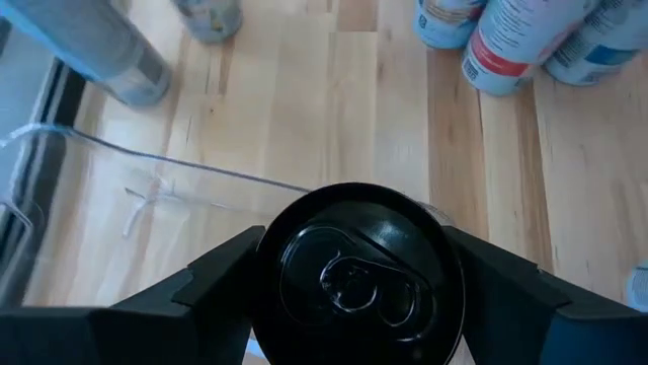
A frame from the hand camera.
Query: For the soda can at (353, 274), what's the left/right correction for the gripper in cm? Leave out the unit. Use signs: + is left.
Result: 0.3
